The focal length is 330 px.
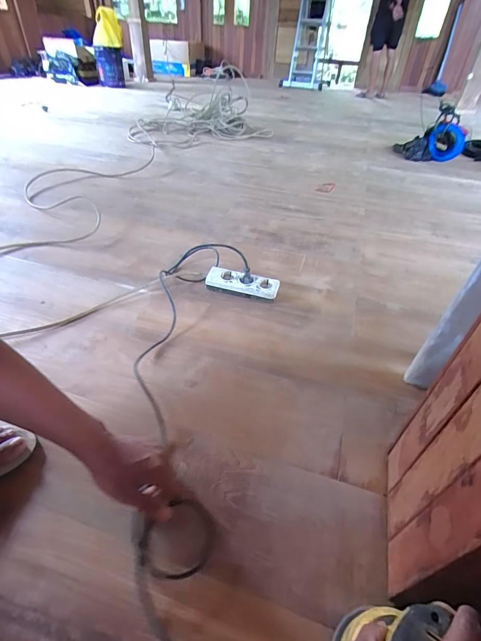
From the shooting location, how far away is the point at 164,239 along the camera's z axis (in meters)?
1.072

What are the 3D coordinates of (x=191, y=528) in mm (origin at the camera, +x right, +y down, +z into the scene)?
(-68, 286, 451)

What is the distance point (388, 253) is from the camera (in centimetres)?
105.3

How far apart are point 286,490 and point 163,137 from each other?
2136 millimetres

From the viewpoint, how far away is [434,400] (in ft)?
1.375

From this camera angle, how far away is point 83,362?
2.233 ft

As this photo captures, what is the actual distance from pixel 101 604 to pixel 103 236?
961 mm

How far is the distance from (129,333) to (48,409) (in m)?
0.365

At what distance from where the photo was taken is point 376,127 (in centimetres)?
242.8

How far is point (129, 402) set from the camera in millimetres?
615

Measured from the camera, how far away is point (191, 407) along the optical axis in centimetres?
60.8

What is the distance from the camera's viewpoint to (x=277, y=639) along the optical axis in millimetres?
382

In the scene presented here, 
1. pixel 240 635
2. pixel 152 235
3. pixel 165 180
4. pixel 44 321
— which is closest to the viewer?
pixel 240 635

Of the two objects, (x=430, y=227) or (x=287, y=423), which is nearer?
(x=287, y=423)

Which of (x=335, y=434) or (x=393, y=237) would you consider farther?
(x=393, y=237)

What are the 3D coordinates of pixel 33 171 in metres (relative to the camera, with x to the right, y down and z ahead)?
(-0.912, -0.656, 1.442)

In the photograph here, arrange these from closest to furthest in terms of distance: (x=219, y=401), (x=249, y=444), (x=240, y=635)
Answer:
(x=240, y=635) → (x=249, y=444) → (x=219, y=401)

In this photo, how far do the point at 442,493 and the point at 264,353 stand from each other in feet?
1.375

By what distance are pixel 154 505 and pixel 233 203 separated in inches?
44.14

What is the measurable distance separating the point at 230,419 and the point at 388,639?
13.90 inches

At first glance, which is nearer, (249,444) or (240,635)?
(240,635)

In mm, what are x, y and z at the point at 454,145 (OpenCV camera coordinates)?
(1122, -914, 1717)

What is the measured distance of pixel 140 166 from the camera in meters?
1.529
